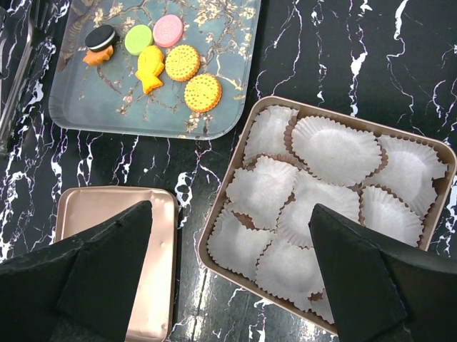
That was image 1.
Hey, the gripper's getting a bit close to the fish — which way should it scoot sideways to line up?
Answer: left
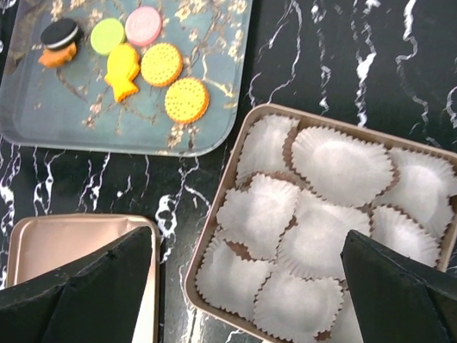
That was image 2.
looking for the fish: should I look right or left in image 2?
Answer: left
